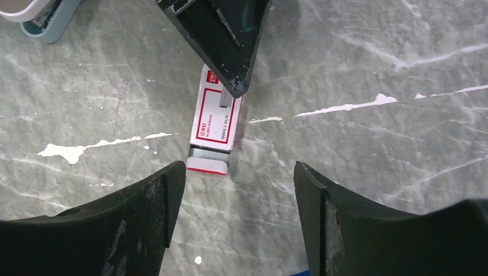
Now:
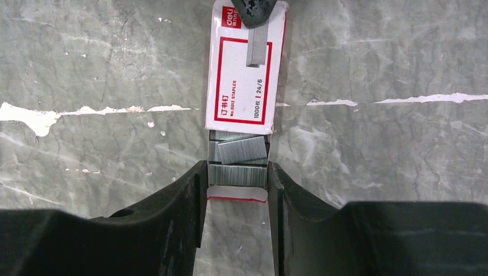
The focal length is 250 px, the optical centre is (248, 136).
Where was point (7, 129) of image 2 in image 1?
[50, 161]
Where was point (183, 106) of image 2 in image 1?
[167, 133]
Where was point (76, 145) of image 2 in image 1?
[97, 167]
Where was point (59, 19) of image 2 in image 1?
[86, 87]
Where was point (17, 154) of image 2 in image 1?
[56, 178]
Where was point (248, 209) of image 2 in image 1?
[219, 200]
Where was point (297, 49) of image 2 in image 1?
hidden
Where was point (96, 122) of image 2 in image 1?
[110, 149]
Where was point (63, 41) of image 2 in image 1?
[88, 100]
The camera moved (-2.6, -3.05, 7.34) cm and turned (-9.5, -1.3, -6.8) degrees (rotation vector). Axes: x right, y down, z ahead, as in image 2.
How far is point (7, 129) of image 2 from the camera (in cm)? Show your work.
In image 1: (50, 161)
Lens distortion: small
With the camera's turn undone = (50, 161) rotated by (9.5, 1.3, 6.8) degrees = (59, 96)
Disparity in x = 59 − 7 = 52 px
Pixels from centre = 59 − 248 = -189 px
Depth = (focal length × move right − pixels from centre × move ahead) / disparity = (250 × (-2.6) − (-189) × 7.34) / 52 = (-650 − (-1387.26)) / 52 = 737.26 / 52 = 14.2 cm
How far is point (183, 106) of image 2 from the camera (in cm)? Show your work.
In image 1: (167, 133)
Lens distortion: small
With the camera's turn undone = (167, 133) rotated by (9.5, 1.3, 6.8) degrees = (175, 82)
Disparity in y = 82 − 106 = -24 px
Pixels from centre = 82 − 136 = -54 px
Depth = (focal length × move down − pixels from centre × move ahead) / disparity = (250 × (-3.05) − (-54) × 7.34) / (-24) = (-762.5 − (-396.36)) / (-24) = -366.14 / (-24) = 15.3 cm
